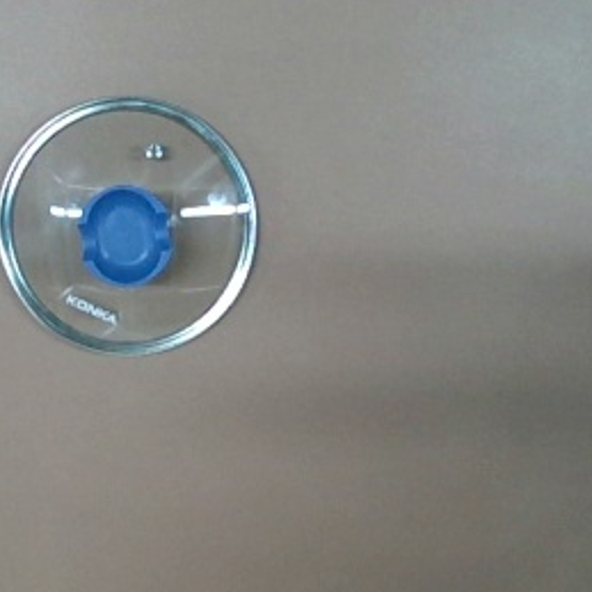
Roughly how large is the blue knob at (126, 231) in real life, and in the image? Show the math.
Actual size ≈ 6.2 cm
Opposite edges: (126, 186), (126, 286)
Size in pixels = 286 - 186 = 100 px
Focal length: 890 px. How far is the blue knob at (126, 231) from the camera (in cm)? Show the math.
Distance from the camera = focal length * actual size / size in pixels = 890 * 6.2 / 100 = 55.2 cm
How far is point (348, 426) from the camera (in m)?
0.632
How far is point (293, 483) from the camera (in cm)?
63.9
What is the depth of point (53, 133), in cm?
58.4
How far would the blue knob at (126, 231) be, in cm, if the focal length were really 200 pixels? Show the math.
Distance from the camera = focal length * actual size / size in pixels = 200 * 6.2 / 100 = 12.4 cm
